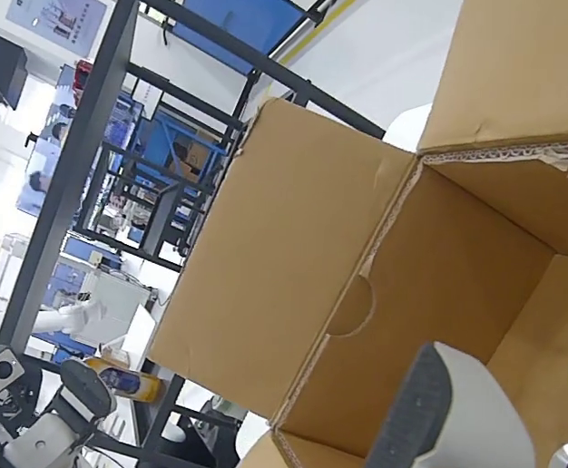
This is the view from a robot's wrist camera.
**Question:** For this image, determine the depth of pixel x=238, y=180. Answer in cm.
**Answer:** 35.4

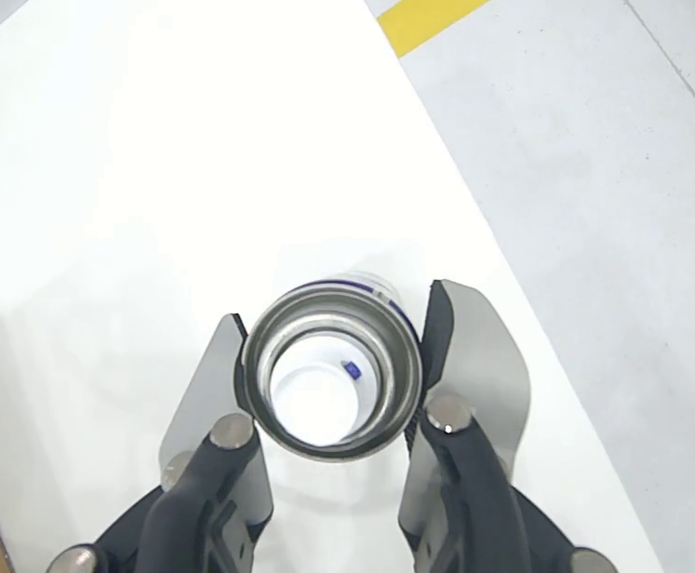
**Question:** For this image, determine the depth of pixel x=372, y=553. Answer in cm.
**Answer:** 20.2

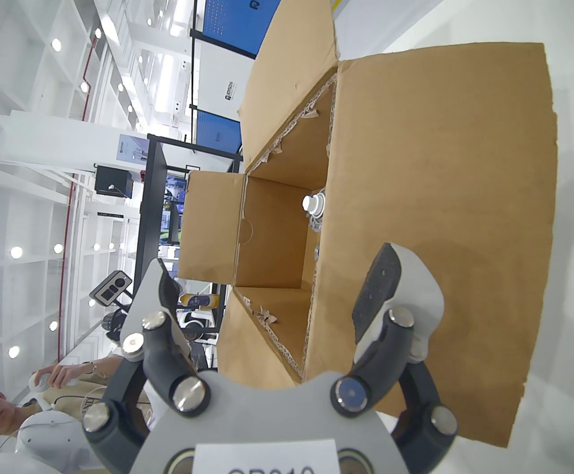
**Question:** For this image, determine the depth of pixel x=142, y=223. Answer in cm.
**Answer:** 81.0

